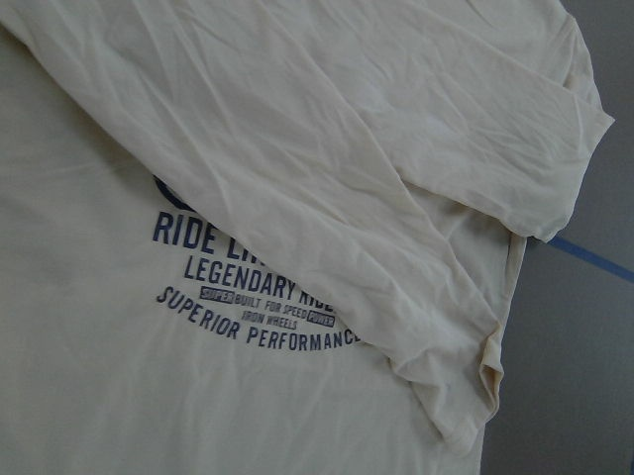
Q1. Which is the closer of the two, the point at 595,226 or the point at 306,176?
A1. the point at 306,176

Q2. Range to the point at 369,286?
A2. 29.0 centimeters

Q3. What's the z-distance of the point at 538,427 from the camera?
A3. 38.2 centimeters

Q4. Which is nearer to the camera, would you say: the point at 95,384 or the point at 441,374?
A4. the point at 95,384

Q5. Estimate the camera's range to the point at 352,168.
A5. 29.0 centimeters

